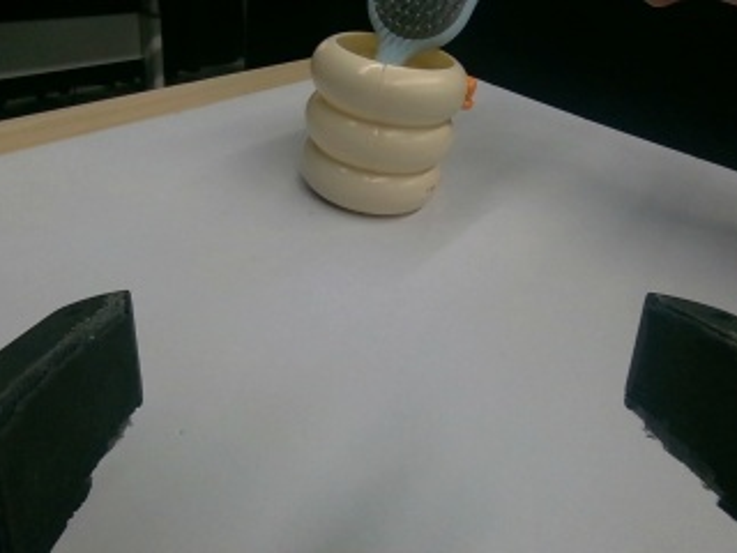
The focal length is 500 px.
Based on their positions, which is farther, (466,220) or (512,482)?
(466,220)

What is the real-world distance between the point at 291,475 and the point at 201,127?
31.5cm

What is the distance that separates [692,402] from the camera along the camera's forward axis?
0.254 feet

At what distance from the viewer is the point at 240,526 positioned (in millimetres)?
172

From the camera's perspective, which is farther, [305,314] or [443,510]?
[305,314]

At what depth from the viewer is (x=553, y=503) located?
8.13 inches

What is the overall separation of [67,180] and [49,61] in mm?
1544

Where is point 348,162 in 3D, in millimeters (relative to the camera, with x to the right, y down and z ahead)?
(-13, -74, 323)

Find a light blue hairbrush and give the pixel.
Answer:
(413, 21)

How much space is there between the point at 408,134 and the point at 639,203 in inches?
10.40

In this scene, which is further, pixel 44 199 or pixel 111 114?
pixel 111 114

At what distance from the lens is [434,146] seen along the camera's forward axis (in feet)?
1.063

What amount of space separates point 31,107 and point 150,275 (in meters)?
1.974

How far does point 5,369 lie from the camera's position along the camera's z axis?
5.8 centimetres

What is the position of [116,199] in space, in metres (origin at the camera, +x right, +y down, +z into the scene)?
(-0.161, -0.049, 0.308)

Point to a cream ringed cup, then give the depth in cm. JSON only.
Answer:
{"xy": [381, 125], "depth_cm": 30.7}

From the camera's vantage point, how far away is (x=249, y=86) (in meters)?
0.558

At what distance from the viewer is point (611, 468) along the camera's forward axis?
227mm

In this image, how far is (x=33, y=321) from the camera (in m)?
0.221
